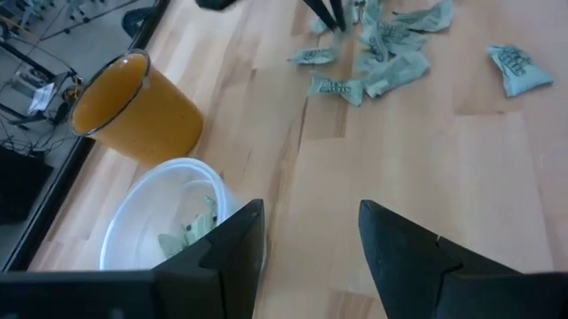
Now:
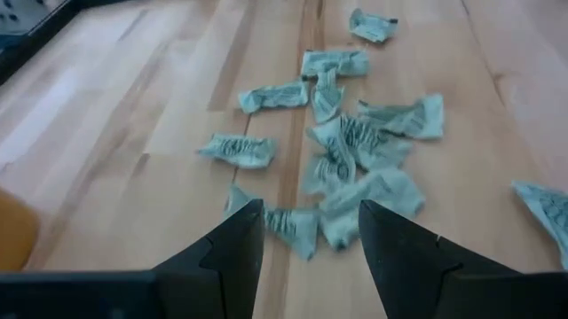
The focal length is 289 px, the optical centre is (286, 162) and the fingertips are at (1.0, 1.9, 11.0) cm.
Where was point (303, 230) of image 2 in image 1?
[355, 90]
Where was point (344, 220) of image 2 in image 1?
[379, 82]
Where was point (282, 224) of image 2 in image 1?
[342, 88]
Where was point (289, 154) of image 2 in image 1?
[346, 54]
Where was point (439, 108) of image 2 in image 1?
[450, 7]
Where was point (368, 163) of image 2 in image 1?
[396, 50]
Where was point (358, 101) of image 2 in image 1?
[391, 12]
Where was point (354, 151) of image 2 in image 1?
[387, 44]
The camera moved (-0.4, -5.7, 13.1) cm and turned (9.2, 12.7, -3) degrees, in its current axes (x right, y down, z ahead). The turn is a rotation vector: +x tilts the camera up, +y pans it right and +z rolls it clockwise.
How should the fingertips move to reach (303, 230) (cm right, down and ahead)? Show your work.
In image 1: (355, 90)
Lens distortion: small
Without the rotation = (355, 90) rotated by (-9.2, -12.7, 3) degrees = (291, 141)
Parallax in y = 141 - 230 = -89 px
Pixels from centre = 141 - 162 = -21 px
Depth = (focal length · move down - pixels from centre · move ahead) / parallax = (289 · (-5.7) - (-21) · 13.1) / (-89) = (-1647.3 - (-275.1)) / (-89) = -1372.2 / (-89) = 15.4 cm
Right of the camera = (x - centre x) · depth / focal length = (303 - 286) · 15.4 / 289 = 0.9 cm
Down from the camera = (y - centre y) · depth / focal length = (230 - 162) · 15.4 / 289 = 3.6 cm
From the fingertips = (right, down, depth) - fingertips = (0.9, 3.6, 15.4) - (1.0, 1.9, 11.0) = (-0.1, 1.7, 4.4) cm
Would the fingertips close on that exact spot? no
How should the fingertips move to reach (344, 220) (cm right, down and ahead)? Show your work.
In image 1: (379, 82)
Lens distortion: small
Without the rotation = (379, 82) rotated by (-9.2, -12.7, 3) degrees = (313, 136)
Parallax in y = 136 - 220 = -84 px
Pixels from centre = 136 - 162 = -26 px
Depth = (focal length · move down - pixels from centre · move ahead) / parallax = (289 · (-5.7) - (-26) · 13.1) / (-84) = (-1647.3 - (-340.6)) / (-84) = -1306.7 / (-84) = 15.6 cm
Right of the camera = (x - centre x) · depth / focal length = (344 - 286) · 15.6 / 289 = 3.1 cm
Down from the camera = (y - centre y) · depth / focal length = (220 - 162) · 15.6 / 289 = 3.1 cm
From the fingertips = (right, down, depth) - fingertips = (3.1, 3.1, 15.6) - (1.0, 1.9, 11.0) = (2.1, 1.2, 4.6) cm
Would the fingertips close on that exact spot? no
